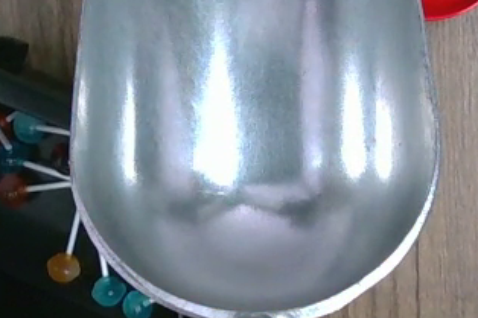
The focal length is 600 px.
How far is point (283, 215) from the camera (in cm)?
10.3
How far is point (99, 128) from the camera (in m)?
0.111
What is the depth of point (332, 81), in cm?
10.7
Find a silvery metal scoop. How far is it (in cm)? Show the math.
Pixel: (256, 124)
Edge pixels: (72, 168), (436, 168)
Size in pixels = 436 - 72 = 364 px
Actual size ~ 6.5 cm
Depth = focal length * actual size / size in pixels = 600 * 6.5 / 364 = 10.7 cm
